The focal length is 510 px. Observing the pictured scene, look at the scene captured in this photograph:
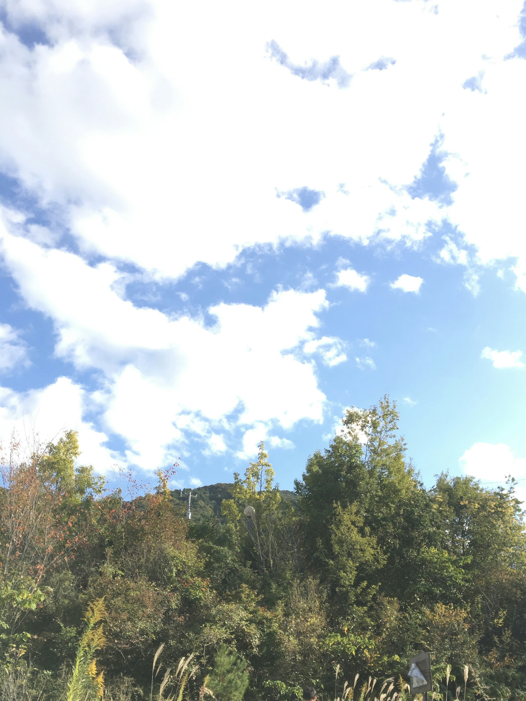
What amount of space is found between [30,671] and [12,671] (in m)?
1.78

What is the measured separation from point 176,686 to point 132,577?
5622 mm

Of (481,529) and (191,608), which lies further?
(481,529)

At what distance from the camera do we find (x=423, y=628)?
15.7 metres

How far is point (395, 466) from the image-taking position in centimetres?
2438

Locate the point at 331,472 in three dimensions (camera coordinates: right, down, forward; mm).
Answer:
(3165, 5646, 23375)

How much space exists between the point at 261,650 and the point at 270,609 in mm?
2787

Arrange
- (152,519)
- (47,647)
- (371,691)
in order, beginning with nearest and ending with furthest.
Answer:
(371,691)
(47,647)
(152,519)

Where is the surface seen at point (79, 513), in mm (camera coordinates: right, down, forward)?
(-8214, 7308, 22656)

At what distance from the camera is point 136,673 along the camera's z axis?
15203 mm

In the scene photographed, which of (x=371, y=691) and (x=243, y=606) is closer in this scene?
(x=371, y=691)

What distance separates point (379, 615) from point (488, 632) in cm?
450

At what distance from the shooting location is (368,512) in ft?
72.5

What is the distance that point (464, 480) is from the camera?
88.4ft

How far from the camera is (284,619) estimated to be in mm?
16062

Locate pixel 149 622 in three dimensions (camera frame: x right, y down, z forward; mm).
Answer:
(-3490, 8357, 15539)

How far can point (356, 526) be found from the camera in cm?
2120

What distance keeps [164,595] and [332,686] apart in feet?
19.2

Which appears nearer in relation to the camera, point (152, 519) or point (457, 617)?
point (457, 617)

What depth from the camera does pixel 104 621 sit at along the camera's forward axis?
15375mm

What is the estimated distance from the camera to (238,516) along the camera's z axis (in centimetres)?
2631

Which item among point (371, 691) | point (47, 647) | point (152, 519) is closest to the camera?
point (371, 691)

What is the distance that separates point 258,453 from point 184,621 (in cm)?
1275
